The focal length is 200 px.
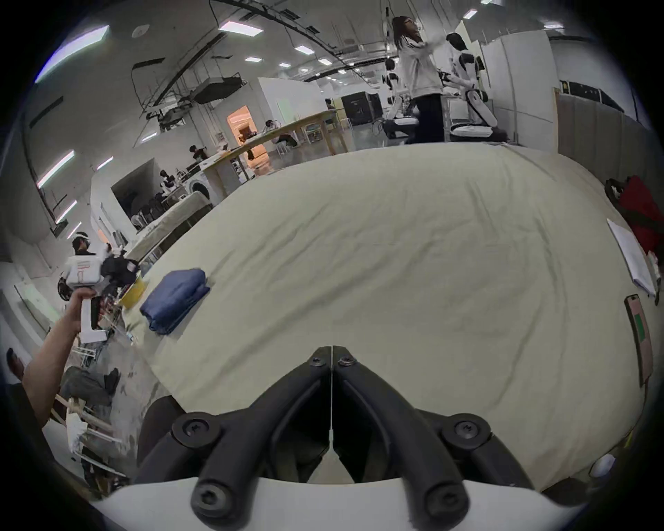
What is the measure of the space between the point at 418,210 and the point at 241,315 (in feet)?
1.225

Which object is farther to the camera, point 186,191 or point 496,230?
point 186,191

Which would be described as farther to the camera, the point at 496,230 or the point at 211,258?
the point at 211,258

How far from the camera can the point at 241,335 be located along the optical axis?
0.257 metres

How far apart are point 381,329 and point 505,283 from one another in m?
0.177

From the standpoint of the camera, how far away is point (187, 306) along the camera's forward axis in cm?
33.8

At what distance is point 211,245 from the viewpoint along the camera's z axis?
569 mm

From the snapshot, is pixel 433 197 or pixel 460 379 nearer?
pixel 460 379

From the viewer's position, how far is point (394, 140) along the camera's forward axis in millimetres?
2974

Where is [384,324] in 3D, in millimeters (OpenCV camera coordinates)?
(60, 66, 212)

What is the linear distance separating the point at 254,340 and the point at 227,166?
9.558 ft

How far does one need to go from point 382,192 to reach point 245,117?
316.83 inches

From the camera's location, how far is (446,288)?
21.7 centimetres

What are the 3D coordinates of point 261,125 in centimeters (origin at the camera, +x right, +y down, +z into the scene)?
(-248.1, -492.2, 545.0)

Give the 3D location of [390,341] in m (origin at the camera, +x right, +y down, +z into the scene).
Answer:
(0.063, 0.081, 0.195)

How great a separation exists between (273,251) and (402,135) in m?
3.601

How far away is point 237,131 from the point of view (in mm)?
5845

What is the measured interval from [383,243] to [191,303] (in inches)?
15.90

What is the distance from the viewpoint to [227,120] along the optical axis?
5.374 meters

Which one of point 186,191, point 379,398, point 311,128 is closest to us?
point 379,398

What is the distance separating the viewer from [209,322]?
0.300m

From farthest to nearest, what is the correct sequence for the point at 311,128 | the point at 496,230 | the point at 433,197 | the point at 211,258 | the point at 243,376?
the point at 311,128, the point at 211,258, the point at 433,197, the point at 496,230, the point at 243,376

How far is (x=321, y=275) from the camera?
0.302m
